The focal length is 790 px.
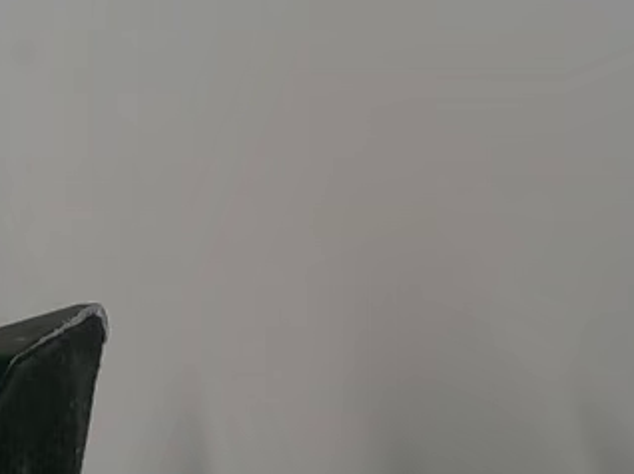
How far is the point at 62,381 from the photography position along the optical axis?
84 millimetres

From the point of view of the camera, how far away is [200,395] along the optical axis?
14.1 centimetres

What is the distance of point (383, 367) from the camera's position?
147 mm

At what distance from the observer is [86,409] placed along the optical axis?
0.307 feet

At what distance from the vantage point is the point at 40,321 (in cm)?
9.1

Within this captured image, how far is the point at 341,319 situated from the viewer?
15.2cm

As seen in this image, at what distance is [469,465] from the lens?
0.450ft

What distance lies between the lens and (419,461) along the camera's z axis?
0.14m
